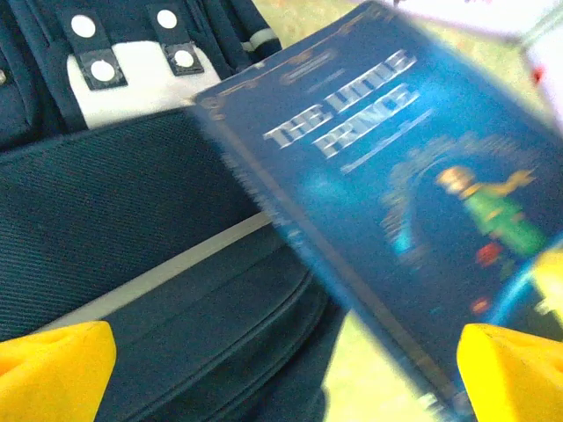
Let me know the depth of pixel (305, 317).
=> approx. 23.4 cm
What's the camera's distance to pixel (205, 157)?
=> approx. 23.7 cm
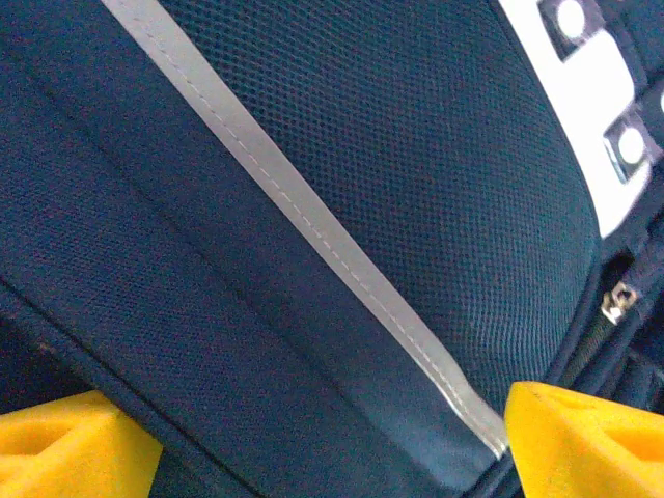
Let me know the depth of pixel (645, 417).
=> approx. 7.2 cm
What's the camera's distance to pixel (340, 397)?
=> approx. 10.1 cm
